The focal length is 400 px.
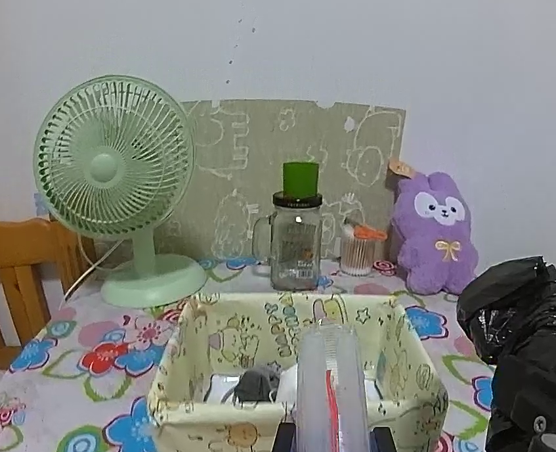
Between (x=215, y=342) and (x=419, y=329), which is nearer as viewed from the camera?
(x=215, y=342)

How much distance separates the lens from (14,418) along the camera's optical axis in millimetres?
315

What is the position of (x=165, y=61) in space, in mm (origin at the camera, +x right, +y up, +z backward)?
(-195, 289, -637)

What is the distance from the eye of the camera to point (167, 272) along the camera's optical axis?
2.028 ft

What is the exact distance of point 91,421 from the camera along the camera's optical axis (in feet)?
1.075

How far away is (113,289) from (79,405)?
0.812 feet

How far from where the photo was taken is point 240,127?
2.210 feet

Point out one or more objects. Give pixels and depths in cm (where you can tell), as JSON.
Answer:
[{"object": "purple plush rabbit", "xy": [434, 240], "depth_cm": 59.1}, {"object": "green fan", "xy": [115, 180], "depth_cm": 46.1}, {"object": "glass jar", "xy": [297, 240]}, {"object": "pale yellow cartoon-print fabric box", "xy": [221, 437], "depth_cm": 22.2}]

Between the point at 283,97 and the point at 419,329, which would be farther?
the point at 283,97

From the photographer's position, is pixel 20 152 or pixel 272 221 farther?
pixel 20 152

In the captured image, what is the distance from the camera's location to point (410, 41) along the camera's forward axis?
2.062 ft

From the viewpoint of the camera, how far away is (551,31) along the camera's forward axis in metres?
0.605

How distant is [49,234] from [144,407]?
0.465m

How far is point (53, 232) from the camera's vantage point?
26.25 inches

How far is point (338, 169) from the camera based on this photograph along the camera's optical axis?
2.278ft

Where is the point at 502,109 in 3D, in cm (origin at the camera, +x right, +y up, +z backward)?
(40.1, 24.3, -65.7)

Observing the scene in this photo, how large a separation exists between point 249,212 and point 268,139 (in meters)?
0.132

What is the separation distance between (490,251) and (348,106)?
0.397 meters
